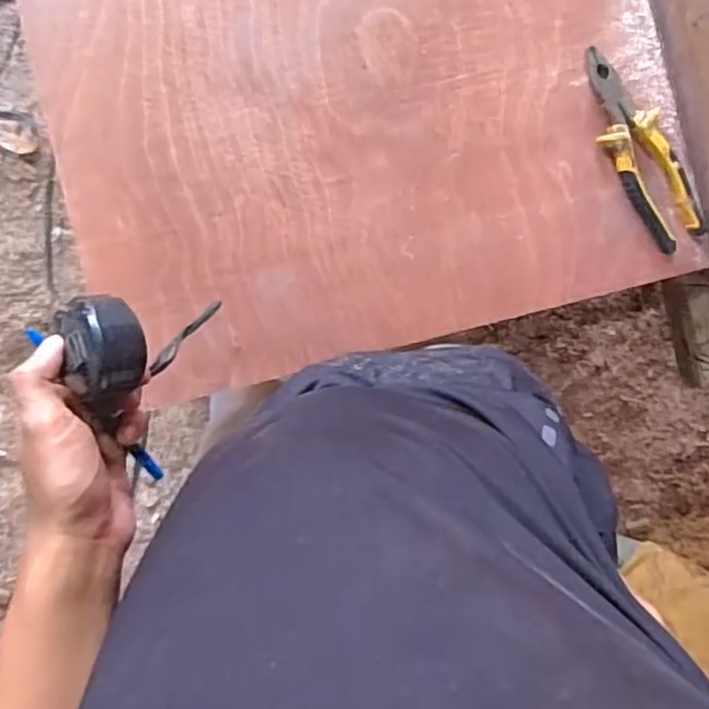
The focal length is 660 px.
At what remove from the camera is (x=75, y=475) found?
0.389 meters

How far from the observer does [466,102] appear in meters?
0.589

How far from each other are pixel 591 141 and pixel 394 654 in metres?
0.505

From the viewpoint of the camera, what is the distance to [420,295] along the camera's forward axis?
2.018 feet

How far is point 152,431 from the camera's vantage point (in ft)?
4.781

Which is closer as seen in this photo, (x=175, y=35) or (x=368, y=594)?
(x=368, y=594)

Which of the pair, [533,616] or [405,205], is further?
[405,205]

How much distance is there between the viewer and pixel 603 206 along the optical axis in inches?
23.66

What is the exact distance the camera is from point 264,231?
1.995 ft

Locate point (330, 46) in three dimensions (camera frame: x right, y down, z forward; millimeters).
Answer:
(-23, -286, 581)

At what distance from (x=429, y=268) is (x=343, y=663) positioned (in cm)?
41.7

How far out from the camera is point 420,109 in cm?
59.1

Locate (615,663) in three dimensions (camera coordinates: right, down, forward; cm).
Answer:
(9.1, 10.4, 24.0)

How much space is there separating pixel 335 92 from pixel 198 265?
0.203 m

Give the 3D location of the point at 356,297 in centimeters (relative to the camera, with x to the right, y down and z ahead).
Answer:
(0.4, -5.6, 61.4)

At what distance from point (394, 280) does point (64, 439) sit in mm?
319

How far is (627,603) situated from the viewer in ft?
1.025

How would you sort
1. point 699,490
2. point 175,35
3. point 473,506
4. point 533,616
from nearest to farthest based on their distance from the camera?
point 533,616
point 473,506
point 175,35
point 699,490

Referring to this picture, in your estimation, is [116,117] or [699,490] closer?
[116,117]

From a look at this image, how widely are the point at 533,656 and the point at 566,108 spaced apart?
1.654ft

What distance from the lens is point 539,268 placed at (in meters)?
0.604

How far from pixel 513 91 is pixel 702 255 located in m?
0.242

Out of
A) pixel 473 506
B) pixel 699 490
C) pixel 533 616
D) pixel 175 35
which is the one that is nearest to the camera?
pixel 533 616
